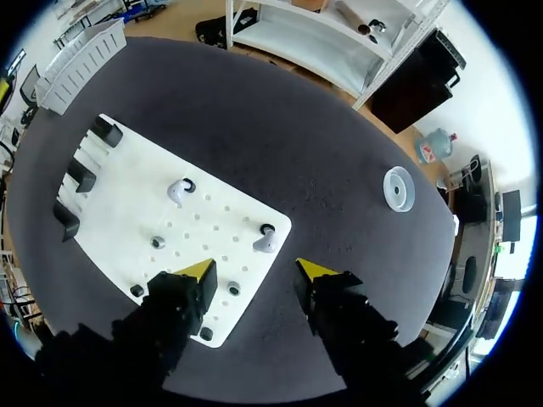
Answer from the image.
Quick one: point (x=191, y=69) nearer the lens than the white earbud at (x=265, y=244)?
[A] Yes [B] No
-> B
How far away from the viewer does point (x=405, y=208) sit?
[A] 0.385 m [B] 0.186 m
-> B
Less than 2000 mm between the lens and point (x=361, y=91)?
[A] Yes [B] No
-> A
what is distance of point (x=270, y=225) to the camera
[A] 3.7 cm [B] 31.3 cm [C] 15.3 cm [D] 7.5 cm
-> C
